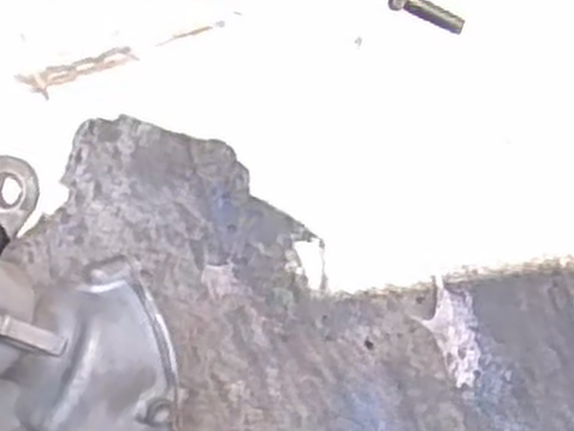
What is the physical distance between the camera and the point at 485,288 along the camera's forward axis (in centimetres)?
55.0

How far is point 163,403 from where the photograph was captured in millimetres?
450

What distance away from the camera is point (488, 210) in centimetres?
56.7

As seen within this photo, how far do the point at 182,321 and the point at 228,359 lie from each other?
0.114 feet

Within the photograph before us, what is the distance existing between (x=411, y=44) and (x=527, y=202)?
12.1 cm

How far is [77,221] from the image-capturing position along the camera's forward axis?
0.573 metres

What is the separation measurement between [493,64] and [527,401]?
0.208 m

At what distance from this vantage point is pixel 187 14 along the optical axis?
22.90 inches

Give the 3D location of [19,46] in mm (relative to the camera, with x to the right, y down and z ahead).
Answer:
(-162, -102, 608)

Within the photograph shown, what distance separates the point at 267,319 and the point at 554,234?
17.6cm

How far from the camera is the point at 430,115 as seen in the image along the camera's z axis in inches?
23.08

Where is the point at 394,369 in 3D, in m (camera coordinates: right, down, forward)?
(0.061, 0.087, 0.540)

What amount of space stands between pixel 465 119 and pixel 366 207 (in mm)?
83

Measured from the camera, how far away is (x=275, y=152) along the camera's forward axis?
1.912 feet

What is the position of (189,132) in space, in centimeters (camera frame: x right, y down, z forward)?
(-5.8, -4.9, 58.9)

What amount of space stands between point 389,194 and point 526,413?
15.0 cm

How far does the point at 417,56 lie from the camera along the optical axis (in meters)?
0.595

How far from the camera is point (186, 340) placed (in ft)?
1.800
